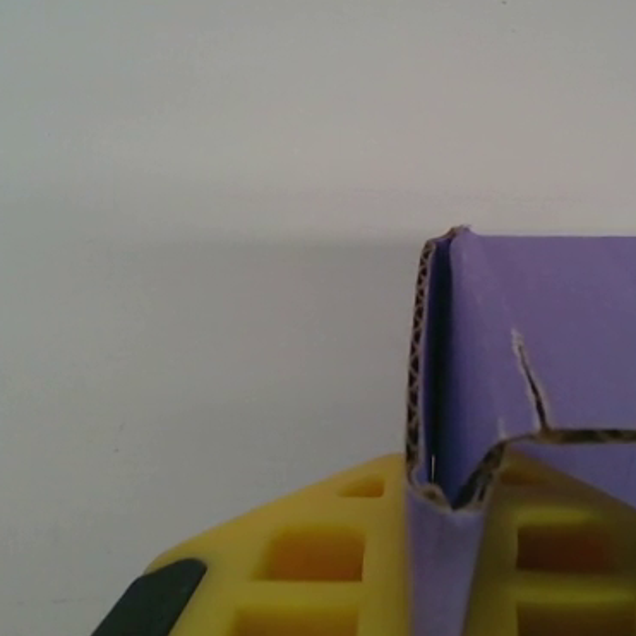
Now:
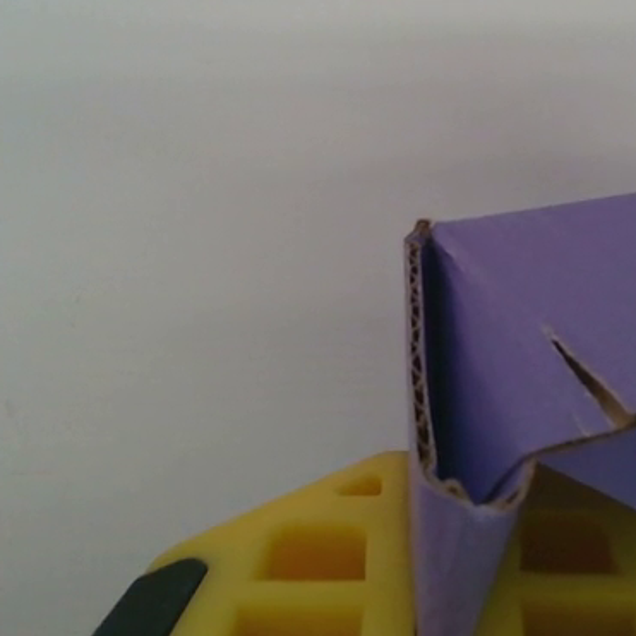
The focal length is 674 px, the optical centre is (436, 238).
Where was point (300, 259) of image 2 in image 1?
[331, 393]
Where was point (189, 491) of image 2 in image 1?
hidden
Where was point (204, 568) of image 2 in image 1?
on the gripper
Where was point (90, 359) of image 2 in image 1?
[134, 492]
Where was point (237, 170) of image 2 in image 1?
[272, 308]
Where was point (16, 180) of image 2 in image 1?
[69, 319]
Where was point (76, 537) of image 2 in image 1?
out of view
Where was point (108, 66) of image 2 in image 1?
[155, 211]
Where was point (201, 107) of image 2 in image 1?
[239, 249]
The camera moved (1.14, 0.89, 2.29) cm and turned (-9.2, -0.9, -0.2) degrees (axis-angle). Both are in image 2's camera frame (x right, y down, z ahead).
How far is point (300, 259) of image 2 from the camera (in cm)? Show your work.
Same point in image 1: (331, 393)
Lens distortion: small
Without the rotation = (331, 393) rotated by (9.2, 0.9, 0.2) degrees = (344, 282)
Shift in x = 344 − 300 = 44 px
Pixels from centre = 344 − 436 = -92 px
Depth = (focal length × move right − pixels from centre × move ahead) ÷ shift = (674 × 1.14 − (-92) × 2.29) ÷ 44 = (768.36 − (-210.68)) ÷ 44 = 979.04 ÷ 44 = 22.3 cm
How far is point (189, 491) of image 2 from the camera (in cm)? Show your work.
Same point in image 1: hidden, so can't triangulate
Depth by eye ≈ 18.5 cm
